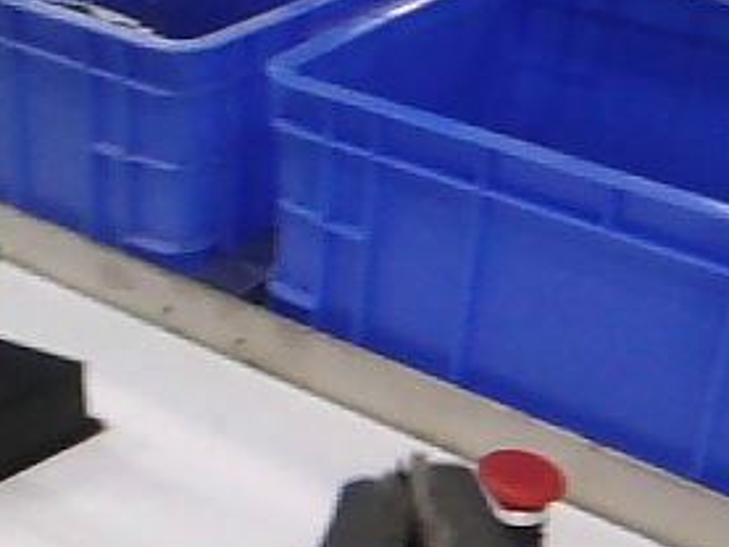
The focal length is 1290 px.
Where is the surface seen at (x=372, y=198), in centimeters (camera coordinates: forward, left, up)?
(68.7, -0.4, 4.0)

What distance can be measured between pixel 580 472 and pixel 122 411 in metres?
0.244

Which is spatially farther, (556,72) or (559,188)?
(556,72)

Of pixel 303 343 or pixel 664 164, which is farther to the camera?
pixel 664 164

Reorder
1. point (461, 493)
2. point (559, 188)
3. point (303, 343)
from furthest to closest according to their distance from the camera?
point (303, 343)
point (559, 188)
point (461, 493)

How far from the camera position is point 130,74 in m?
0.746

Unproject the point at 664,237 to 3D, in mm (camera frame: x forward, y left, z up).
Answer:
(602, -140, 17)

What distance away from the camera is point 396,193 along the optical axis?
67.7 centimetres

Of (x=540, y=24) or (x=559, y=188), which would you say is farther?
(x=540, y=24)

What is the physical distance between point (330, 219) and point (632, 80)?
0.306m

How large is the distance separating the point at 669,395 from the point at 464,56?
33.1 cm

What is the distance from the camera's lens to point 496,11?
902 millimetres

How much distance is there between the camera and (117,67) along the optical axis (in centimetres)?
74.8

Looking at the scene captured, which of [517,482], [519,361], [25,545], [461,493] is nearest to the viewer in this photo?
[461,493]

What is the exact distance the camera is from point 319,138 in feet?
2.252

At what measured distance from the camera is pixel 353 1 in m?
0.835

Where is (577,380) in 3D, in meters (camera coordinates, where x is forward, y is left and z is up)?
(0.663, -0.109, -0.054)

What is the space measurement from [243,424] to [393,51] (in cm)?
25.3

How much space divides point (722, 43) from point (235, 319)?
1.242 ft

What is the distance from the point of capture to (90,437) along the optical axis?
2.200 ft

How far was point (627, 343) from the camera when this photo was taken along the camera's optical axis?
2.090 ft

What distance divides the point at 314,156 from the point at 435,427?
161 mm

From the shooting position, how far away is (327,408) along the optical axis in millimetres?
735
